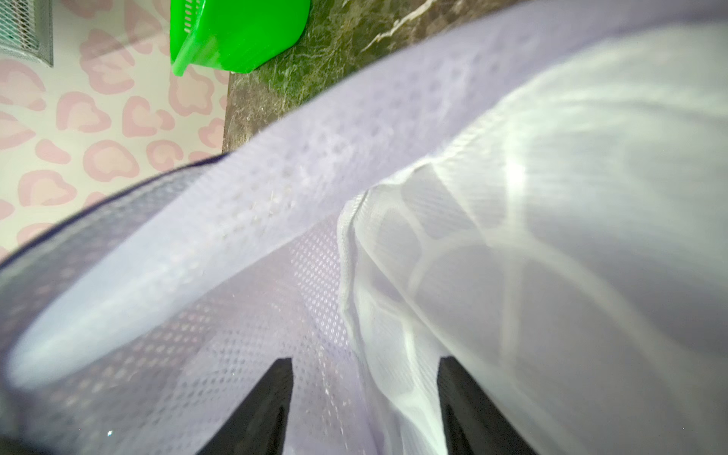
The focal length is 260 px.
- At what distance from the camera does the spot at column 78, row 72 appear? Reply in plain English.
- The camera is separated from the spot at column 78, row 72 by 40.6 centimeters.
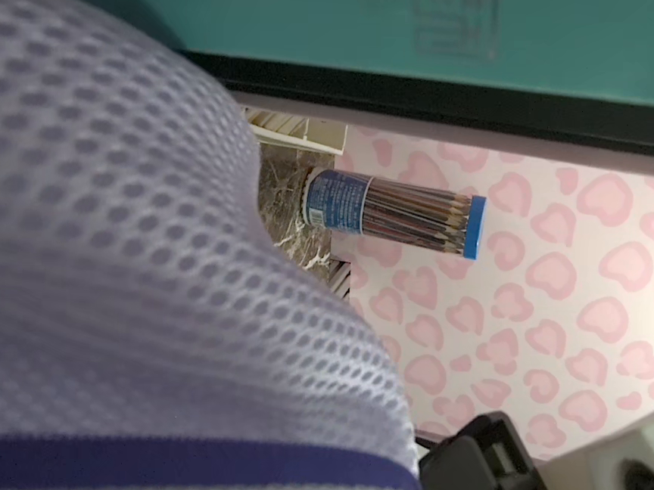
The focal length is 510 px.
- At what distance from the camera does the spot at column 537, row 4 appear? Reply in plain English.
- The camera is separated from the spot at column 537, row 4 by 6.5 centimeters.
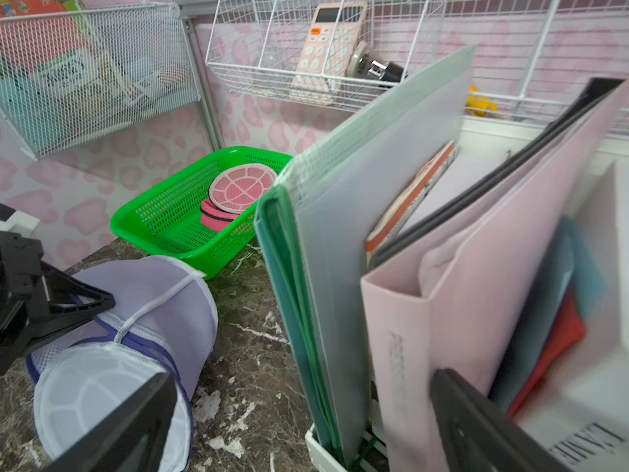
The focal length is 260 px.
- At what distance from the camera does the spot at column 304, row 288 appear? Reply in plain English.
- The camera is separated from the spot at column 304, row 288 by 11.8 centimeters.
